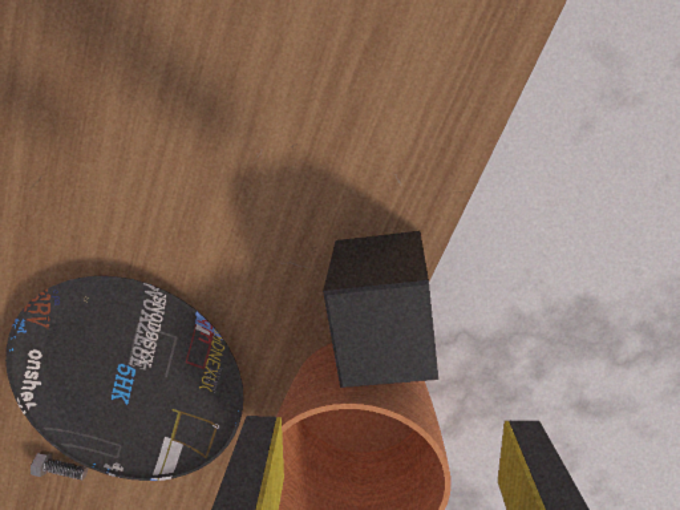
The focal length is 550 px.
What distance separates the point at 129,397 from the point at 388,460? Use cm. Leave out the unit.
14.8
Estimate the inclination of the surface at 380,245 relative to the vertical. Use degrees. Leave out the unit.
0
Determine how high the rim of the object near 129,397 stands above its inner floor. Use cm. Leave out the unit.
0.7
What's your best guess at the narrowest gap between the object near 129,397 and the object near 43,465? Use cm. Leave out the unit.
0.7
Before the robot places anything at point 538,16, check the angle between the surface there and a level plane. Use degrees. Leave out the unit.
0
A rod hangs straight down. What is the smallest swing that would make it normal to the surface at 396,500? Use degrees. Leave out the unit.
85
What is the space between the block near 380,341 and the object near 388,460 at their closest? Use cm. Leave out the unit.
0.5
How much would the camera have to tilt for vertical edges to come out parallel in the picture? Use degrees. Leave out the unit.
68
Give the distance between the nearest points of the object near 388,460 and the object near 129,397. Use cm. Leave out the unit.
2.4
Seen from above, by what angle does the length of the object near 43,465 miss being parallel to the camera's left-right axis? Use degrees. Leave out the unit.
13
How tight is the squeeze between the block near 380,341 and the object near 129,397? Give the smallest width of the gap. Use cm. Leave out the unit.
6.2
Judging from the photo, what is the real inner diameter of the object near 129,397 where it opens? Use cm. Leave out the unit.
12.7
